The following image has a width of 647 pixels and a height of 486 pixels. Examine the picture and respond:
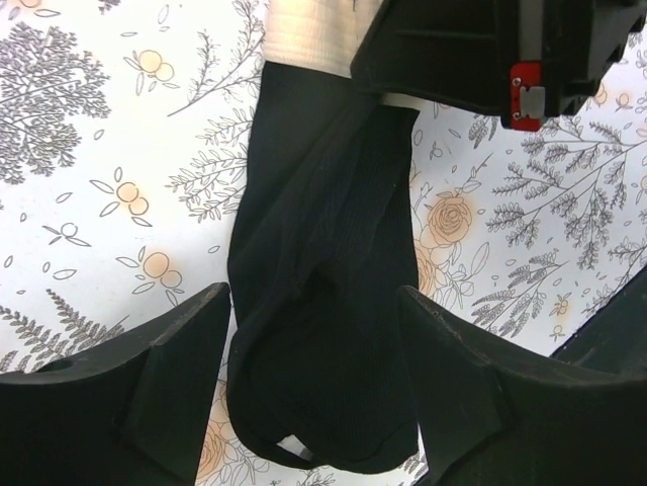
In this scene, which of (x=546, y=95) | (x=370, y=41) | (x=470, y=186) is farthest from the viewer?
(x=470, y=186)

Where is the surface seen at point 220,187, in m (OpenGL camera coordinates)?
(-0.046, 0.029, -0.194)

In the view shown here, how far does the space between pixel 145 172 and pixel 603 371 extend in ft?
0.99

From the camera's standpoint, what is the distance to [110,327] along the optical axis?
7.52 inches

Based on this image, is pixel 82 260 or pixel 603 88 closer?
pixel 82 260

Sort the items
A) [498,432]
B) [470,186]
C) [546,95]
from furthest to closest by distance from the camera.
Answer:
[470,186]
[546,95]
[498,432]

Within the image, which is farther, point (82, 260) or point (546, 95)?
point (82, 260)

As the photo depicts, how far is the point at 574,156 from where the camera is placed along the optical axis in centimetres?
23.4

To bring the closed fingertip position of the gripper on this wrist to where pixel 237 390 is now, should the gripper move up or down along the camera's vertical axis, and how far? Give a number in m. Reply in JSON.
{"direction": "down", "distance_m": 0.052}

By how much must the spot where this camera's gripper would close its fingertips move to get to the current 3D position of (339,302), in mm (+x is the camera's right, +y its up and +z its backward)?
(13, -10, -49)

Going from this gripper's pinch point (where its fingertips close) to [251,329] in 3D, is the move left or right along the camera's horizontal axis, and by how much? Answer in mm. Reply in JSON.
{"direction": "left", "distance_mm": 29}

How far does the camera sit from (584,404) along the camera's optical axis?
4.6cm

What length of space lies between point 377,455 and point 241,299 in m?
0.11

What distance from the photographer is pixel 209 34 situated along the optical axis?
184mm

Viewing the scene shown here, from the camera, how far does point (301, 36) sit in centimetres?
16.3

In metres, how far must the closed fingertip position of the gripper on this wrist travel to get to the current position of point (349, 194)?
0.06

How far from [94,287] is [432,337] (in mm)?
159

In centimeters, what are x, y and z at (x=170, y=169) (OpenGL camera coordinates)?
(-6.9, 3.7, -18.8)

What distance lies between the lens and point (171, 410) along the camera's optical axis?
0.09 m

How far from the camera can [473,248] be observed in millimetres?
227

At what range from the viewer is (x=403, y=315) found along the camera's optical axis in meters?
0.14

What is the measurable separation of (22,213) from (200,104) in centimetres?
9.4

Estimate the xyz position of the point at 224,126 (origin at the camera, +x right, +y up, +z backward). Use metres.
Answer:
(-0.044, 0.058, -0.191)

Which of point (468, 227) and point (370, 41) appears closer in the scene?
point (370, 41)

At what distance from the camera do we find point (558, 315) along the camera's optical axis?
24.5 centimetres

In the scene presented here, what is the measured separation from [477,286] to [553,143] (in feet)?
0.31

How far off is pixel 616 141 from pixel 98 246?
298 millimetres
